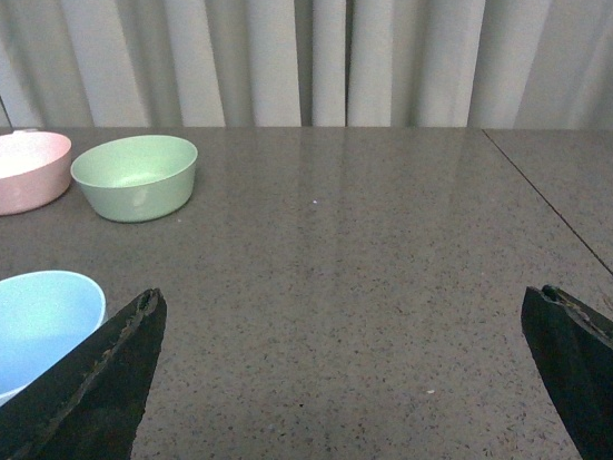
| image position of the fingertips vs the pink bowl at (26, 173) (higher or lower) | Lower. |
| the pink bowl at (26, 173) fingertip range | 15.9 inches. |
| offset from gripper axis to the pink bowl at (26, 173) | 10.2 inches left, 4.5 inches down. |
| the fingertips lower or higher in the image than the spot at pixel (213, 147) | Lower. |
